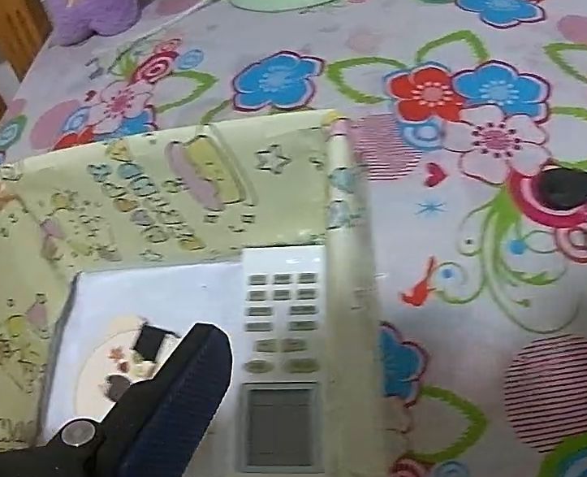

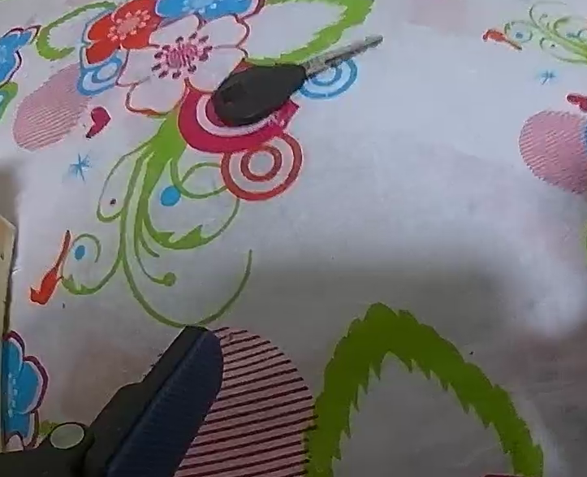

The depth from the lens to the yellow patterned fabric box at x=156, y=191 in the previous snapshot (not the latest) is 23.3cm.
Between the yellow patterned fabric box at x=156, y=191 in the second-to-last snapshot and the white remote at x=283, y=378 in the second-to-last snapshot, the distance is 10.4cm.
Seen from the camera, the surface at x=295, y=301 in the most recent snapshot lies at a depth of 14.6cm.
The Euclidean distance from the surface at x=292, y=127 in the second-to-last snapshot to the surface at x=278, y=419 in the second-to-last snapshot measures 12.0cm.
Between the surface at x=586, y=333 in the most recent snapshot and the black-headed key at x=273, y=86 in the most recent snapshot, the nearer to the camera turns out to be the surface at x=586, y=333 in the most recent snapshot.
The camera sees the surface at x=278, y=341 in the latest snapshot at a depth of 14.1cm.
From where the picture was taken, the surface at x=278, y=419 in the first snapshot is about 19.8cm away.
